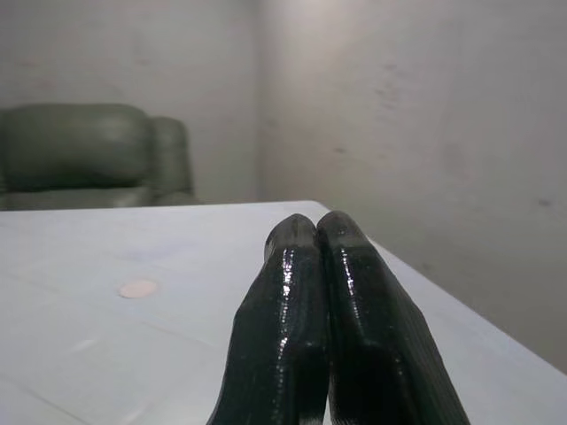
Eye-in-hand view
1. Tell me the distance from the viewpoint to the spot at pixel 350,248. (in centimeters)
Depth: 7.4 centimeters.
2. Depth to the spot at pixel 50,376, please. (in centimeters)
About 30.2 centimeters.
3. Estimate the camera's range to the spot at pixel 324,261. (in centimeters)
The depth is 7.7 centimeters.
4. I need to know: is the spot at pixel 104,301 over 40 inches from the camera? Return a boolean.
false
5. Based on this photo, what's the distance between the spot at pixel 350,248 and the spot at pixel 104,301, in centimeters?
About 42.6 centimeters.
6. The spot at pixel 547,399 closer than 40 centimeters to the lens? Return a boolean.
true
